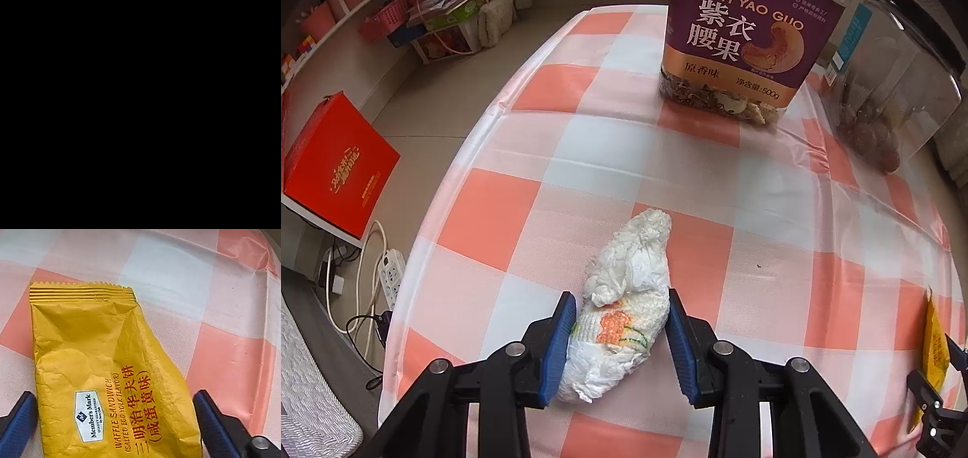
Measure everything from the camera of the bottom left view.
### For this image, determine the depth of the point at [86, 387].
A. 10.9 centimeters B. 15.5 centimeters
A.

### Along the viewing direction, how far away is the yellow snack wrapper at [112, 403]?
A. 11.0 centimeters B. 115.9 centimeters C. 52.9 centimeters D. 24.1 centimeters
A.

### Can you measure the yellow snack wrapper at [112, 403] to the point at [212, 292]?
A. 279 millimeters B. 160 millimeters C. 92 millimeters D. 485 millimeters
C.

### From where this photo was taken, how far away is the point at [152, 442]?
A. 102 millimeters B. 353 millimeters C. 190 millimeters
A.

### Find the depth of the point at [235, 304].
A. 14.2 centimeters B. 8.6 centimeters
A.

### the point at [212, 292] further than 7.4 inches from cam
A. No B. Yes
A.

